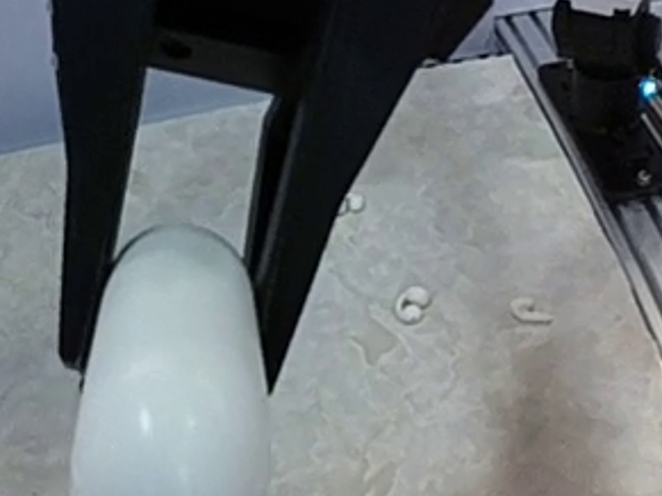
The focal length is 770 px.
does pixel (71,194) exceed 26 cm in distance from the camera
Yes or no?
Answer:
No
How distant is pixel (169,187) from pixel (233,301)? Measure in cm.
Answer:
61.7 cm
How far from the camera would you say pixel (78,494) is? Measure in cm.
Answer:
8.5 cm
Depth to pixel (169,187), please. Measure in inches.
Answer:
27.9 in
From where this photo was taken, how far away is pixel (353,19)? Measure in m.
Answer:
0.119 m
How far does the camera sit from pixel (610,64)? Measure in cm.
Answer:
58.8 cm
